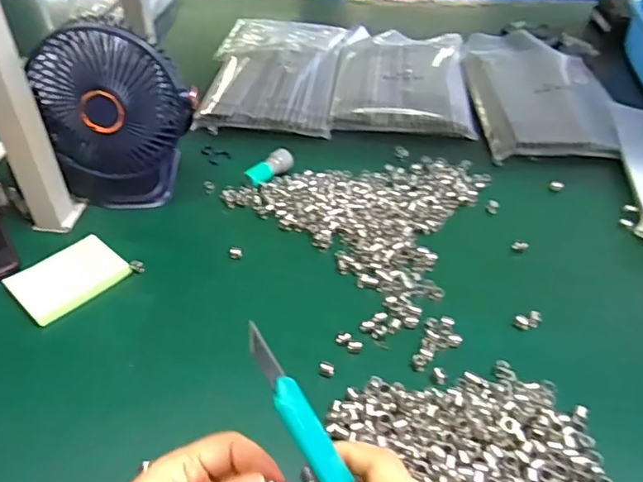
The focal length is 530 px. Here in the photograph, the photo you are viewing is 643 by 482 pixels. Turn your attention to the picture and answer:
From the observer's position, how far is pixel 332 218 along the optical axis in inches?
22.08

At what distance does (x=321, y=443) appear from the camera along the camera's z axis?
242mm

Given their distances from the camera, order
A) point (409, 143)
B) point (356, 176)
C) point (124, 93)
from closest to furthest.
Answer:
point (124, 93)
point (356, 176)
point (409, 143)

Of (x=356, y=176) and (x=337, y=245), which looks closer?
(x=337, y=245)

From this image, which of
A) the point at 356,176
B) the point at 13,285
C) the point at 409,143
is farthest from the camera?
the point at 409,143

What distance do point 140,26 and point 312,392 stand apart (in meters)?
0.590

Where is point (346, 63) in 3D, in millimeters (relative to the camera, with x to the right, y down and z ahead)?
(35, -270, 844)

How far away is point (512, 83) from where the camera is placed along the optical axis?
0.807m

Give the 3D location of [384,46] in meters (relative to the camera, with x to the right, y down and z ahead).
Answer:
(0.098, -0.311, 0.898)

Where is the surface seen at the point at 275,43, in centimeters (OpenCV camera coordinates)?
(-7.6, -31.2, 86.4)

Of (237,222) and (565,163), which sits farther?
(565,163)

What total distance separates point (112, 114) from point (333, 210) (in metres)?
0.240

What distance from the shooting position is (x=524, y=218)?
59.7 cm

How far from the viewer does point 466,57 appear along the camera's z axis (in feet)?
2.882

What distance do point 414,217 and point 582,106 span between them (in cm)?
34.1

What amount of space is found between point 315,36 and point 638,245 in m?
0.575

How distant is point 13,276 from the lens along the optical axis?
1.541ft

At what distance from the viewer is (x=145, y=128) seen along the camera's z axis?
0.532 meters

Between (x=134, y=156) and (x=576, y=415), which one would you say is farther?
(x=134, y=156)

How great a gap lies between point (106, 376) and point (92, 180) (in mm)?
257

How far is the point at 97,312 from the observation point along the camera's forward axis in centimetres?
46.0

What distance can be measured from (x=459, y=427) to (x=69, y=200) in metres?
0.444

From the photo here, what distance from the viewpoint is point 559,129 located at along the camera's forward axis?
0.696 metres
